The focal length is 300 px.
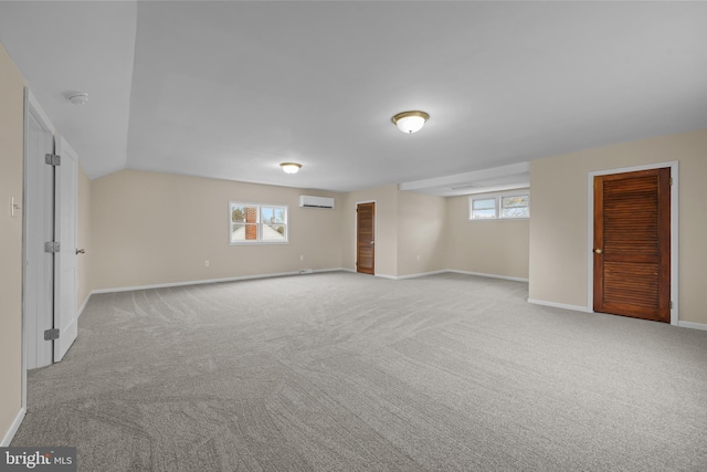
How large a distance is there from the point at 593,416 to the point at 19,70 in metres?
4.28

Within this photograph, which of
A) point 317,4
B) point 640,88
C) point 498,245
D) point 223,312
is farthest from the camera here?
point 498,245

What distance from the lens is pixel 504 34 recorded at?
1.88m

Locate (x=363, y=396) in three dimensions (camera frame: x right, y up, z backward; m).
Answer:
(0.07, -1.14, -2.13)

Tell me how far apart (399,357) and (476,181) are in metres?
4.65

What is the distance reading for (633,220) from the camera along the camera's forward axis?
4.07 metres

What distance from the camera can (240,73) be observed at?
234cm

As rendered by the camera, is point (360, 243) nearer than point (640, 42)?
No

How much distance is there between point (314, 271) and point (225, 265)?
2.44 meters

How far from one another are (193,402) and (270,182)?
5.95 m

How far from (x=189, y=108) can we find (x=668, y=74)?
418cm

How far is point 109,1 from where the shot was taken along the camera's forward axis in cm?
149

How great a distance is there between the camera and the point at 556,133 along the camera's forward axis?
368 centimetres

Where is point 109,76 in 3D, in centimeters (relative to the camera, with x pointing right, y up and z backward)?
(-181, 118, -222)

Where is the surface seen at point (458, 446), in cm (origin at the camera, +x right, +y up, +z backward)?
(58, -115, -163)

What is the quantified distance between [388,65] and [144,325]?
3.99 m

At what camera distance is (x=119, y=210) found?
5.67 meters

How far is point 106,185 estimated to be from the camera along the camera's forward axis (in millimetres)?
5566

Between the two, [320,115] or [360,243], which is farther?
[360,243]

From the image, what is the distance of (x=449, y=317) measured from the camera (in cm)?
411

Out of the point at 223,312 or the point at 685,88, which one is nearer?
the point at 685,88

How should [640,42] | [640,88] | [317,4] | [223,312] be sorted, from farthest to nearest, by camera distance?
1. [223,312]
2. [640,88]
3. [640,42]
4. [317,4]

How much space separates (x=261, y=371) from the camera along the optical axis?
2.49m
